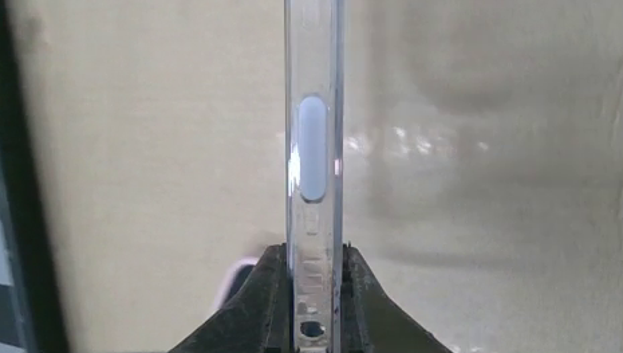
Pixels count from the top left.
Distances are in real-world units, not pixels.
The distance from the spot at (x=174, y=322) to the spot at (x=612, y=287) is 19 cm.
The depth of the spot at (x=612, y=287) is 16 cm.
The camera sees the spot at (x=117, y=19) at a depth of 26 cm.
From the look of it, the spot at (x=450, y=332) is 19 cm from the camera.
